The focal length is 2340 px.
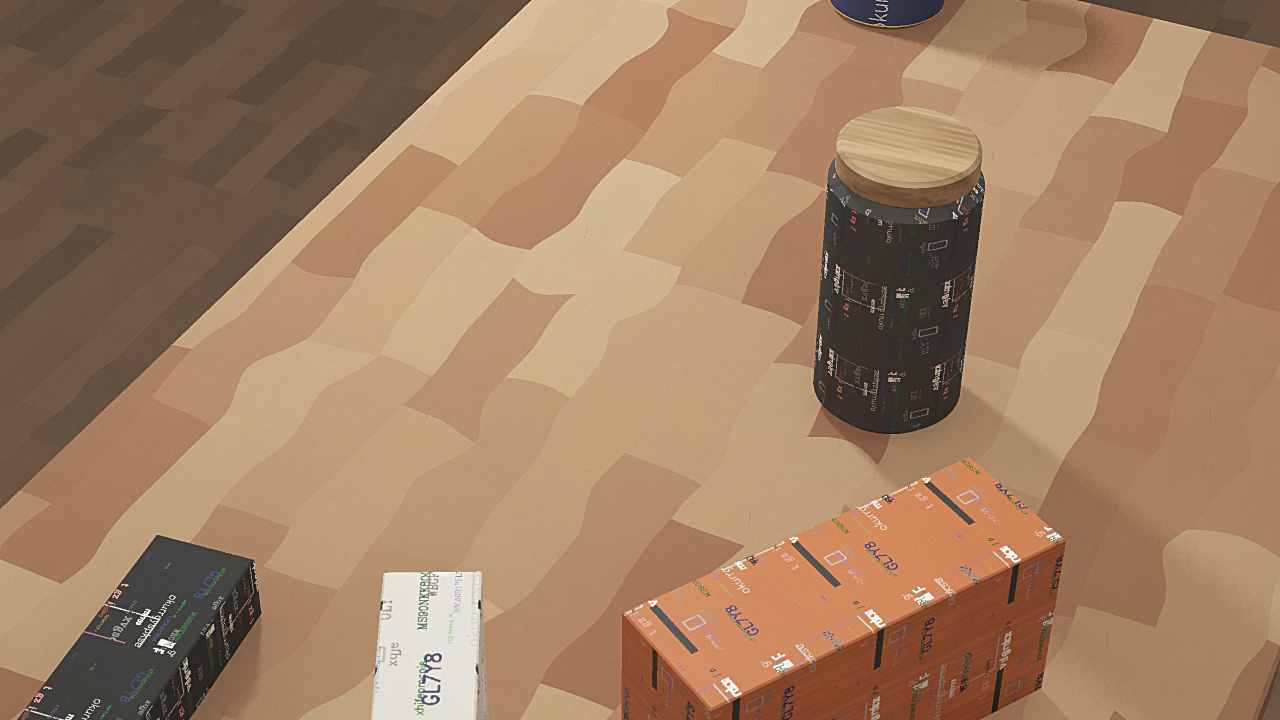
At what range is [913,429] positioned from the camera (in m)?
1.161

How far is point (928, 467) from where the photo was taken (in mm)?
1149

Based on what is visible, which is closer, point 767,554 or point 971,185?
point 767,554

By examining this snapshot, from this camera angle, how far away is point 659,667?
3.046 ft

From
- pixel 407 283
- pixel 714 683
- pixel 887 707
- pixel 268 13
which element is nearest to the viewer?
pixel 714 683

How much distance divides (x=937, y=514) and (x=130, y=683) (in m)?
0.347

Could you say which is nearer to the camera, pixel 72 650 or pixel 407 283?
pixel 72 650

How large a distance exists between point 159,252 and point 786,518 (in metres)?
1.835

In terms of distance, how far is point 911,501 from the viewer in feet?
3.264

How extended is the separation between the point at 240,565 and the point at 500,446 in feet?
0.550

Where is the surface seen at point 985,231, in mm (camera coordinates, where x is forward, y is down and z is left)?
(1306, -72, -193)

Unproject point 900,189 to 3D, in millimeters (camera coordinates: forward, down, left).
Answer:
(1074, -78, -119)

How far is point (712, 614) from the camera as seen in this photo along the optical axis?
3.087ft

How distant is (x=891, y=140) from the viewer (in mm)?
1100

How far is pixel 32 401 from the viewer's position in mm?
2602

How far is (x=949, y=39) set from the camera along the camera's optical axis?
146.8 centimetres

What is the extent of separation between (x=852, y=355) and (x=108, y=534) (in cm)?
36.6

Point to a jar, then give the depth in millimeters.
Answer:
(898,269), 1098 millimeters
